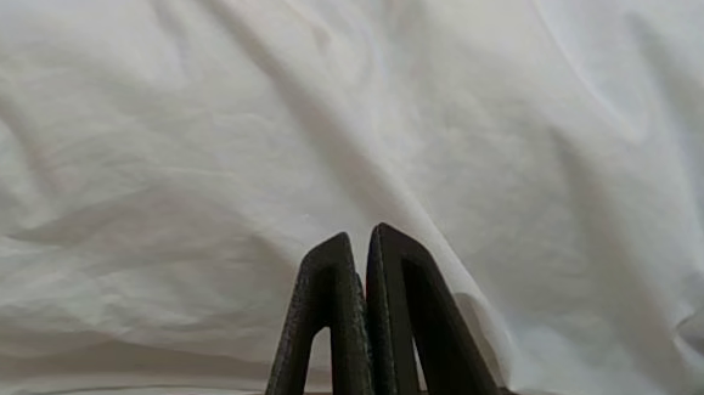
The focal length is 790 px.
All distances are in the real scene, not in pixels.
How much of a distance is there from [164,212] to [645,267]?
0.269 metres

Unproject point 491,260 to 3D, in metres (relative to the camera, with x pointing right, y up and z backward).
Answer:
(0.079, -0.037, -0.463)

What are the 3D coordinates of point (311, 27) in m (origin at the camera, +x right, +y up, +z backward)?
(-0.024, 0.093, -0.454)

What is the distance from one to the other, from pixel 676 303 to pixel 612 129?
0.344 ft

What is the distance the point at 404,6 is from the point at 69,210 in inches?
8.78

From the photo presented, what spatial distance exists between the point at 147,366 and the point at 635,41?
1.218 ft

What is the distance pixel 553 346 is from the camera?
49.5 cm

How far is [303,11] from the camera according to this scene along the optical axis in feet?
1.507

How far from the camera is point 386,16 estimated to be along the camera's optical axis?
46.7 cm

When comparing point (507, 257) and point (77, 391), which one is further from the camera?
point (77, 391)

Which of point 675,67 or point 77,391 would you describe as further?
point 77,391

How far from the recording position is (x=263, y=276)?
463 mm

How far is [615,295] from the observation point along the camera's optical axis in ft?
1.530

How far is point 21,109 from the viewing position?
1.441 ft

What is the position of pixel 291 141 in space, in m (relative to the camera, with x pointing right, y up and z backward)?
(-0.035, 0.030, -0.441)

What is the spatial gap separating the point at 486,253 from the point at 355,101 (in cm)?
11.4

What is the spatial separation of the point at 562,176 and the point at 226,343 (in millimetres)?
228

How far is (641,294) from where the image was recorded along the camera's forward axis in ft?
1.496

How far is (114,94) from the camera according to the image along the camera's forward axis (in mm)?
433

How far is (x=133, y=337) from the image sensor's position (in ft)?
1.598
